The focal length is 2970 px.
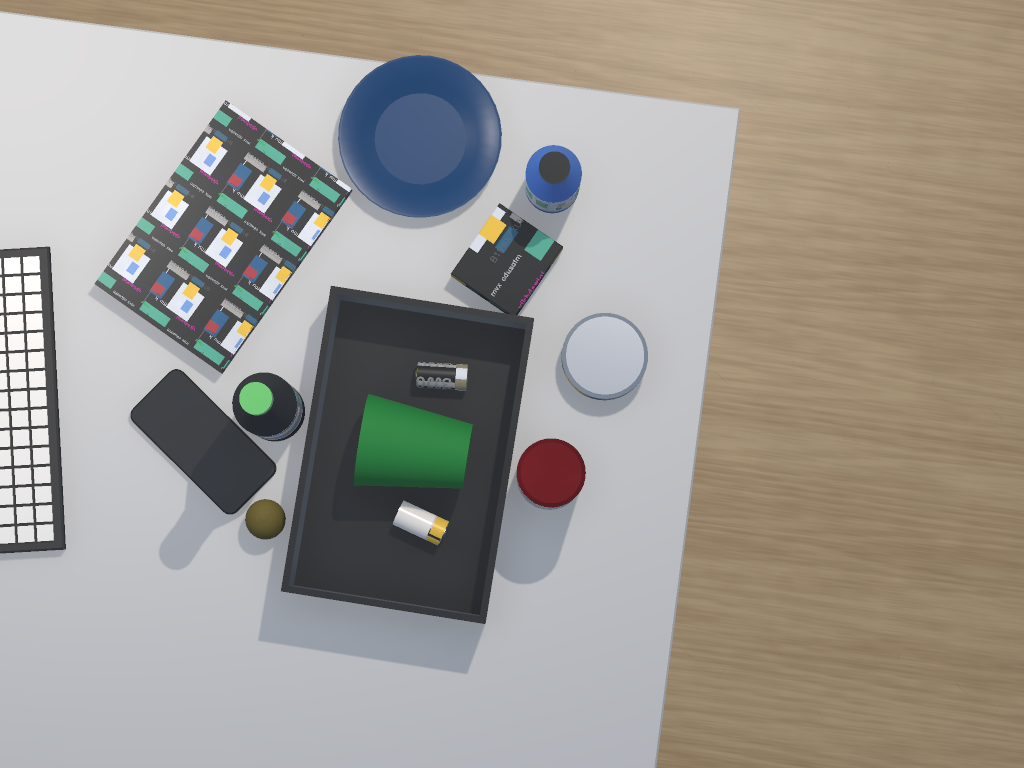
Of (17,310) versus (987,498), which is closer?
(17,310)

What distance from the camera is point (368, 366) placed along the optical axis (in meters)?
2.952

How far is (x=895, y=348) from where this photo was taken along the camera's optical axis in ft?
11.696

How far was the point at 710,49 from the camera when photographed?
358.7cm

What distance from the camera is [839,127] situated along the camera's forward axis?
3.581m

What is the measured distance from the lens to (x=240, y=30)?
358.7 centimetres

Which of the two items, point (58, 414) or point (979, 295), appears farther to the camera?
point (979, 295)

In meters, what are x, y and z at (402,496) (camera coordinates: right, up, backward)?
(-0.109, -0.112, -2.944)

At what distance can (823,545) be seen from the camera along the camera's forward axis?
3.550 meters

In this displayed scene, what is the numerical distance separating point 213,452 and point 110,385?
0.406 ft

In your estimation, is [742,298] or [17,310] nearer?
[17,310]

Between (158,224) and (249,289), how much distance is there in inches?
4.38

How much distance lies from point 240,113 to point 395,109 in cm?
15.4

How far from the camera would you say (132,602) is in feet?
9.645

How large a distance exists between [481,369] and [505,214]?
0.511ft

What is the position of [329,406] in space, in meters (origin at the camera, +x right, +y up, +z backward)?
(-0.181, -0.022, -2.949)

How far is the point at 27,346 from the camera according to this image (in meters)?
2.938
